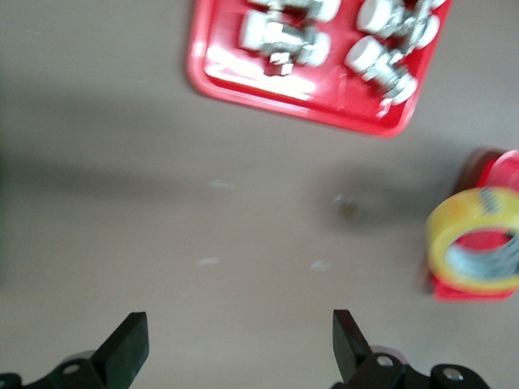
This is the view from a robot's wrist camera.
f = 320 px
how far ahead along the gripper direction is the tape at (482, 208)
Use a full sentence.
The forward offset of the tape at (482, 208) from the gripper's fingertips along the approach axis is 20.9 centimeters.

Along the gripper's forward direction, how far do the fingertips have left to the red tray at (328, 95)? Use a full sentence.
The fingertips would come level with the red tray at (328, 95) after a forward move of 30.8 centimeters.

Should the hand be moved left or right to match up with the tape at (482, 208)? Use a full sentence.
To reach the tape at (482, 208), the hand has to go right.

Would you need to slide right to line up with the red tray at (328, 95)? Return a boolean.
True

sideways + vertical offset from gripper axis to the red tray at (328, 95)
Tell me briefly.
Move the gripper 10.6 centimeters right and 18.5 centimeters up.

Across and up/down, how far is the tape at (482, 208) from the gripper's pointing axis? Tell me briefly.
Move 27.1 centimeters right and 3.1 centimeters up.

